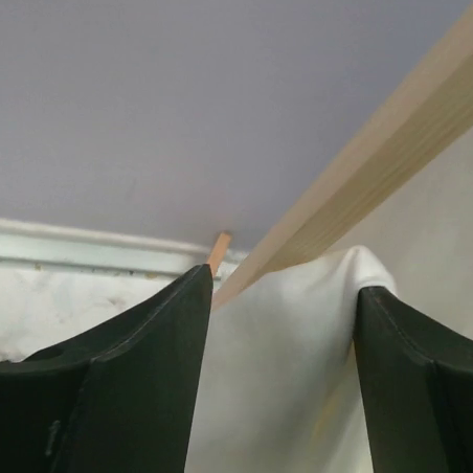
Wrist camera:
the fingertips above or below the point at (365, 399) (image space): above
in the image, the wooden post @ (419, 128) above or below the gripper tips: above
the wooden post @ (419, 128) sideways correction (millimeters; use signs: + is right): +35
